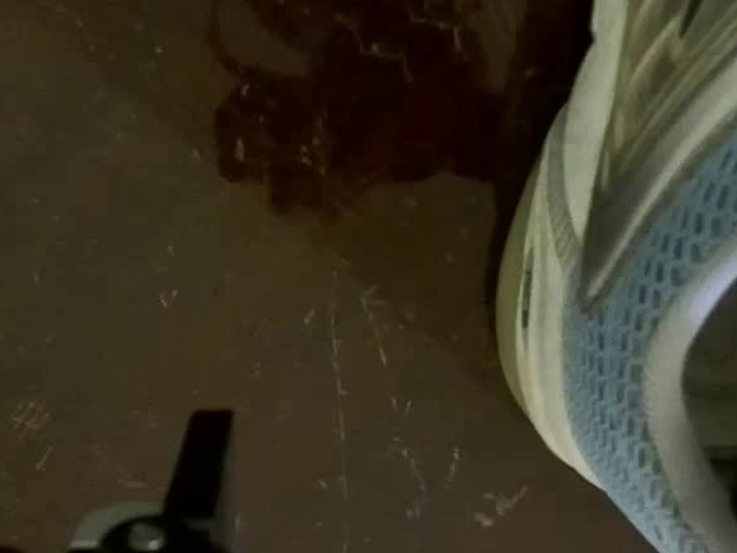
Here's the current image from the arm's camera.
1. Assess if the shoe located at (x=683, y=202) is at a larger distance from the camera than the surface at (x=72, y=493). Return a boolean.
false
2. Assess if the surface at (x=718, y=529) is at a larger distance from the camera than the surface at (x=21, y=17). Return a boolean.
false
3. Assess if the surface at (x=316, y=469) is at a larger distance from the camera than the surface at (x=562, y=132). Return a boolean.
true
